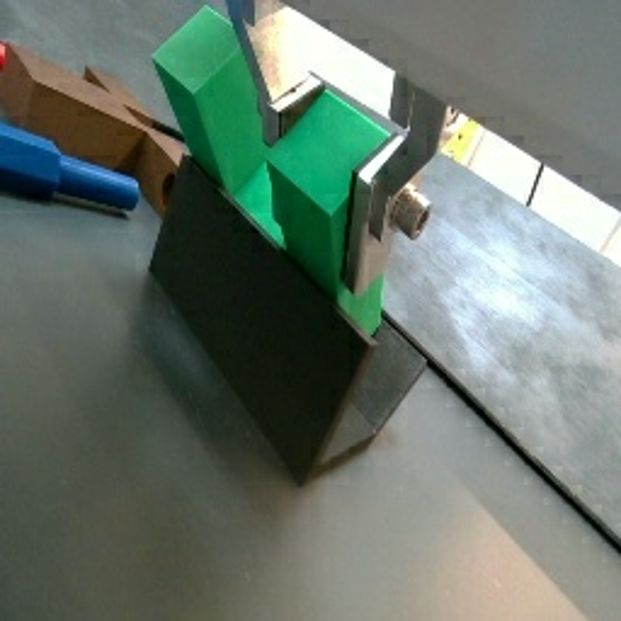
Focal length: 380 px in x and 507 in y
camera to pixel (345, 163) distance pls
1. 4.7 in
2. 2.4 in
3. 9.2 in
1. 4.7 in
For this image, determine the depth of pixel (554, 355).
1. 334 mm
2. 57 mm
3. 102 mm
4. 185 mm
1. 334 mm
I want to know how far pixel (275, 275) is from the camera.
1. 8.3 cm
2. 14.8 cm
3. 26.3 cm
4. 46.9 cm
2. 14.8 cm
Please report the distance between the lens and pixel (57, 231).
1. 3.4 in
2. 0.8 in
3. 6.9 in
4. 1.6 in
3. 6.9 in
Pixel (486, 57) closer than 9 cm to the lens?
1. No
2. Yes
2. Yes
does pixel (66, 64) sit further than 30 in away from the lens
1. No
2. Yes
1. No
